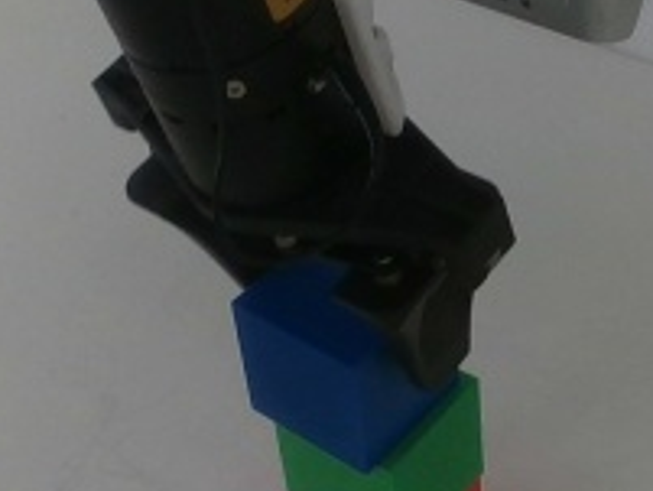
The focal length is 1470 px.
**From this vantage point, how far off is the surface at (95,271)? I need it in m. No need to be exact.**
About 0.70 m from the camera.

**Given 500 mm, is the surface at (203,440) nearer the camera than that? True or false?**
False

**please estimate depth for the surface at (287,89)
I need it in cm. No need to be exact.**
About 35 cm from the camera.

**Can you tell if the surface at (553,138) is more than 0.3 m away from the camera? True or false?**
True

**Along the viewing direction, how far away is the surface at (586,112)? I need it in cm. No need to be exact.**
Roughly 75 cm from the viewpoint.

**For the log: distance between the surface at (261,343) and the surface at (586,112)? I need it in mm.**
~346 mm

